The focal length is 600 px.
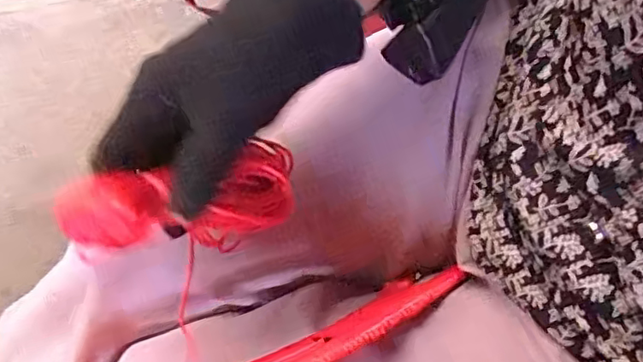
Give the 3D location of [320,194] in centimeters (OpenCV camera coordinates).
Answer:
(-0.1, 0.9, 39.0)

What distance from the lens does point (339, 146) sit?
1.270 feet

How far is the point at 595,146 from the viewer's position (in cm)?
26.0

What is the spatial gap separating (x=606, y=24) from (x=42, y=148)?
33.88 inches

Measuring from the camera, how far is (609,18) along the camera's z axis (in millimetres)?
239

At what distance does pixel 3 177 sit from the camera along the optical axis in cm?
89.3

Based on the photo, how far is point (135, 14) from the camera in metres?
0.972

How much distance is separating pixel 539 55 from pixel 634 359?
0.516ft

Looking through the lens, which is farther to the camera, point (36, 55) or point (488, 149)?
point (36, 55)

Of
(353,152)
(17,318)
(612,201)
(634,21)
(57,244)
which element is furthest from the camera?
(57,244)

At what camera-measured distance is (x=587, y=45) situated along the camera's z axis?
25.5cm

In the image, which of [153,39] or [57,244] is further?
[153,39]

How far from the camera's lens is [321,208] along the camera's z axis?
391 mm

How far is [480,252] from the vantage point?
347mm

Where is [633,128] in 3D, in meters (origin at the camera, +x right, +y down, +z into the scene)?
(0.127, -0.021, 0.244)

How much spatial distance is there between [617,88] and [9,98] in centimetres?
93.1

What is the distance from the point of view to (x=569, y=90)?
278 millimetres

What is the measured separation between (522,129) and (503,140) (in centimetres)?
2.0

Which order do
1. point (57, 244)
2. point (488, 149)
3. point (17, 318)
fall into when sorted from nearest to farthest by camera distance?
point (488, 149) < point (17, 318) < point (57, 244)

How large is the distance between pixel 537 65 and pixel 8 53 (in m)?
0.915

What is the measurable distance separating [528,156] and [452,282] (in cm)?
10.2

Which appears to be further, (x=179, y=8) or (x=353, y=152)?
(x=179, y=8)

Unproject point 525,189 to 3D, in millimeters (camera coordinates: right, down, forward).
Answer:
(104, 4, 307)
